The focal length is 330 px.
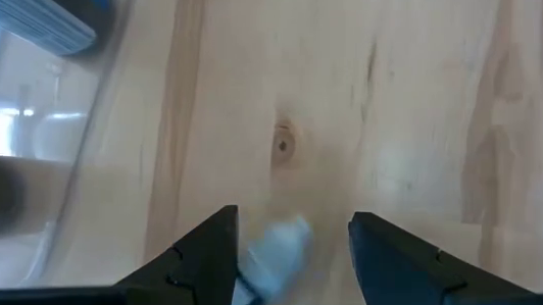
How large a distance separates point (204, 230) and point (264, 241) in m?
0.04

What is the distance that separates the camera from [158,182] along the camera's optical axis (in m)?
0.12

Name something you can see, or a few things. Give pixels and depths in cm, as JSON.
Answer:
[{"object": "small white-capped bottle", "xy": [273, 258], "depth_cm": 11.5}]

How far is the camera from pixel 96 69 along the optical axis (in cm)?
13.3

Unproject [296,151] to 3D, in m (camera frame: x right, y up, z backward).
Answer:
(0.009, 0.000, -0.118)

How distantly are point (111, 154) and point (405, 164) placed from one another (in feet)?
0.36

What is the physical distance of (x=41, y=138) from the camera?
0.13 meters

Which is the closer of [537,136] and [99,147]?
[537,136]

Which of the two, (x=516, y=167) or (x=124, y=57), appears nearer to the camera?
(x=516, y=167)

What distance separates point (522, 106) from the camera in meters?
0.11

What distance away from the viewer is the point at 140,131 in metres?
0.13

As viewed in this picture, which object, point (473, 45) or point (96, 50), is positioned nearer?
point (473, 45)

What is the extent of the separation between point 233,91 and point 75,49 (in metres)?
0.07

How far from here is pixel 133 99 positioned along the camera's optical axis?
0.425 feet

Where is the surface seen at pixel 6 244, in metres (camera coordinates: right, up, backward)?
(-0.108, -0.037, -0.130)

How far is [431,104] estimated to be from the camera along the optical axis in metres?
0.11

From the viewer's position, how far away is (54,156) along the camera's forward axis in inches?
5.18
